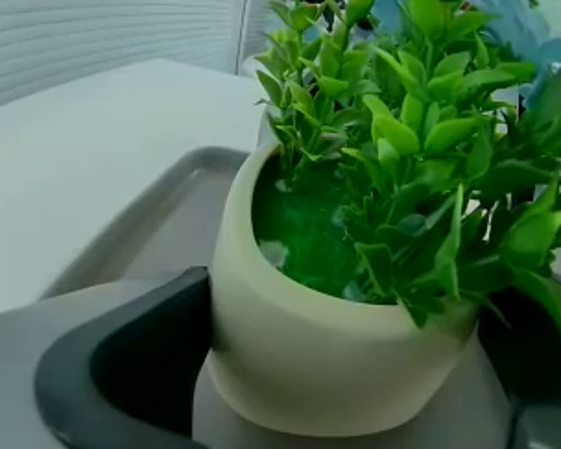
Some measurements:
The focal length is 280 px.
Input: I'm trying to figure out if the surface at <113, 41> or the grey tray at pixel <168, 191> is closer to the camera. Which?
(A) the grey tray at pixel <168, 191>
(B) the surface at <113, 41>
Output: A
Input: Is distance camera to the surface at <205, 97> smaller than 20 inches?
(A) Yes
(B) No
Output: A
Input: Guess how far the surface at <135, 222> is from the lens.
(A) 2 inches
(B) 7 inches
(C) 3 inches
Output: B
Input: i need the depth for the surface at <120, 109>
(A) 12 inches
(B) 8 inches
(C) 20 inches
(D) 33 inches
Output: A
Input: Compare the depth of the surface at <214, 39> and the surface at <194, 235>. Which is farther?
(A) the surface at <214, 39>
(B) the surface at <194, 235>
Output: A
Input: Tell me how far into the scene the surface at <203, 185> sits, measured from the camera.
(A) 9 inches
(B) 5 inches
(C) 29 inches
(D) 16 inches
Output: A
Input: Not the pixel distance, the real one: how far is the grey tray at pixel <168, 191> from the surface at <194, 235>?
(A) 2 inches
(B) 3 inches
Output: A
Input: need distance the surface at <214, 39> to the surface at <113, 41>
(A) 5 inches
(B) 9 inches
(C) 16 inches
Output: C
